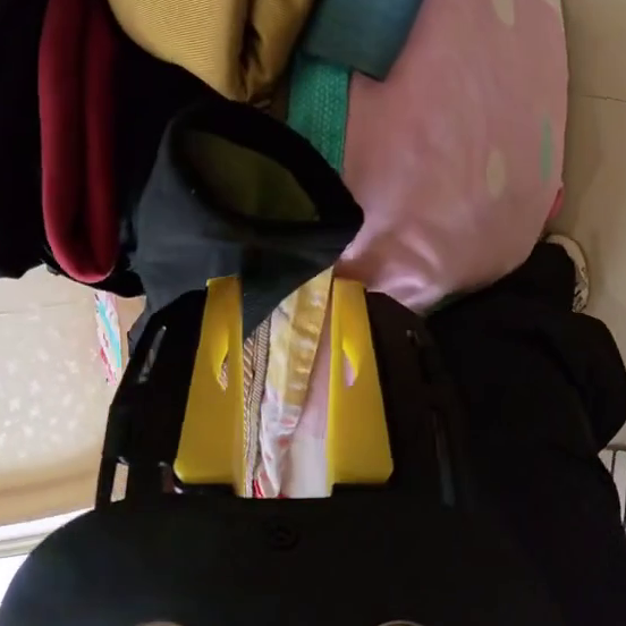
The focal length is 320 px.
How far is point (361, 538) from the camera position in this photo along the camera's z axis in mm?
48

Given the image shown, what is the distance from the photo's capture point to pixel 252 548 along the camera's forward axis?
45mm

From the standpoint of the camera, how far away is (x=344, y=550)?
46mm

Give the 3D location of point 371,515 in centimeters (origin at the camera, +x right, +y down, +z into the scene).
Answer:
(1.1, 3.6, 5.1)

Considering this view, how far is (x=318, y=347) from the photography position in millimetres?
229

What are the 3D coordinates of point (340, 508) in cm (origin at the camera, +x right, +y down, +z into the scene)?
(0.6, 3.5, 5.2)

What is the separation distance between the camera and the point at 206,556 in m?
0.04

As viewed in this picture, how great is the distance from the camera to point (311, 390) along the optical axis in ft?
0.80

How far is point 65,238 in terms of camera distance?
0.542 feet

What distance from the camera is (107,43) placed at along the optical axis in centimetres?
13.5

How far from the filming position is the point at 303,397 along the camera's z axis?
24.5 centimetres
